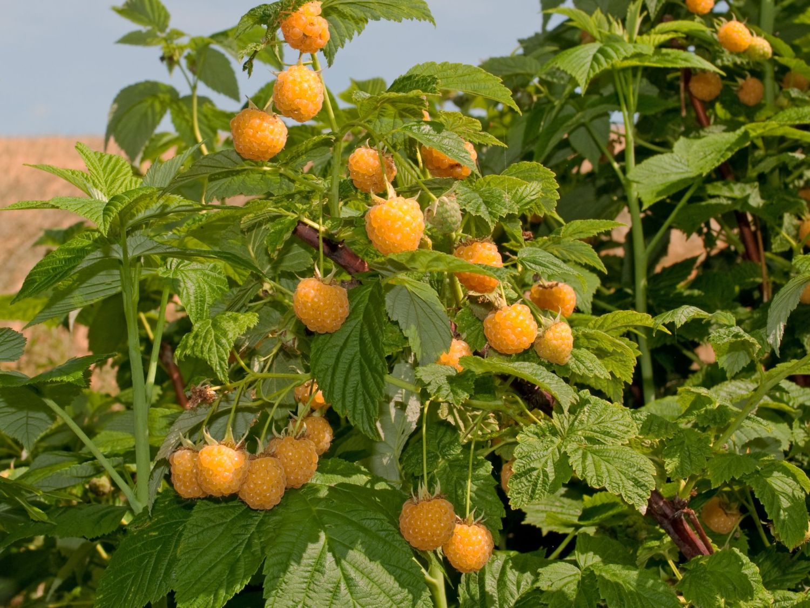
- Ignore everything else; how wide is the green leaf near (354, 361)? No need to be exact. Spell it out.
- three centimetres
- Checking: how far is the leaf stem near (137, 377) from my camera right now? No need to be exact. Spell it out.
- forty-eight centimetres
- The ripe yellow raspberry near (427, 523) — how wide is it in reality? No need to be exact. Spell it out.
- two centimetres
- How wide should I open the fingers to get around the golden raspberry near (395, 225)? No need to be exact. Spell it out.
- two centimetres
